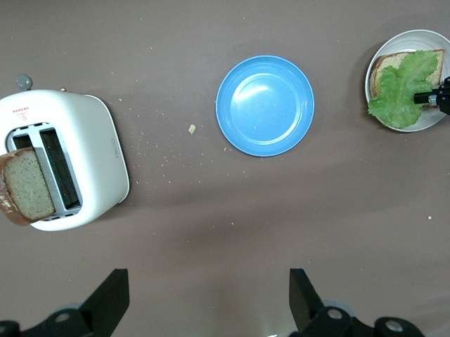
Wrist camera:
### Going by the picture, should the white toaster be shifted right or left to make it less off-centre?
right

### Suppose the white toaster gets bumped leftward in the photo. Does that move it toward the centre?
no

